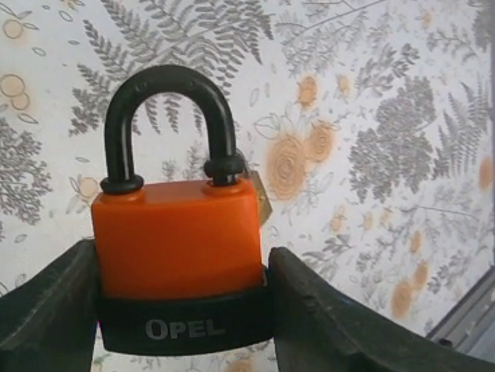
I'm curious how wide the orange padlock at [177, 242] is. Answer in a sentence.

In reality, the orange padlock at [177, 242] is 4.0 cm wide.

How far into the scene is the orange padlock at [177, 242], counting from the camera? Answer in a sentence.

The depth of the orange padlock at [177, 242] is 12.8 cm.

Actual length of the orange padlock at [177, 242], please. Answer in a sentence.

At full length, the orange padlock at [177, 242] measures close to 7.1 cm.

